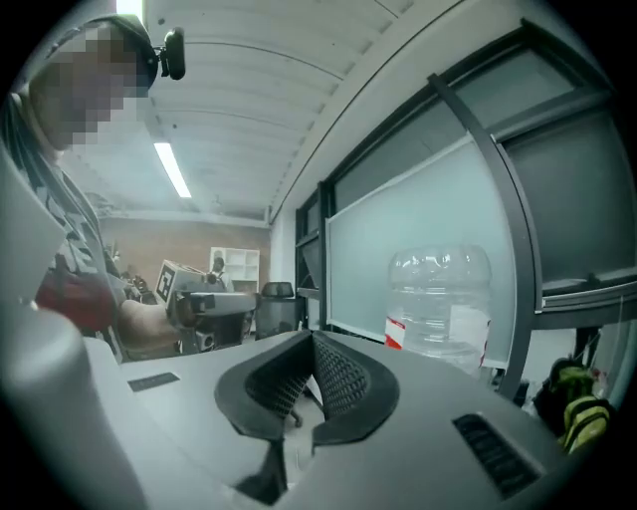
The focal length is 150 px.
1. Could you check if the bottle @ (x=441, y=299) is closer to the camera than 0.4 m? Return a boolean.
true
2. For my depth test, please say which of the spot at (x=198, y=214) and the spot at (x=326, y=274) is the farther object. Reply in plain English.
Of the pair the spot at (x=198, y=214) and the spot at (x=326, y=274), the one farther out is the spot at (x=198, y=214).
3. Who's closer to the camera, the spot at (x=221, y=257) or the spot at (x=328, y=127)? Reply in plain English.
When the spot at (x=221, y=257) and the spot at (x=328, y=127) are compared by distance to the camera, the closer is the spot at (x=328, y=127).
4. What is the Euclidean distance between the spot at (x=284, y=276) and the spot at (x=326, y=274)? Round it. Reply in plain English.
The distance of the spot at (x=284, y=276) from the spot at (x=326, y=274) is about 1.0 m.
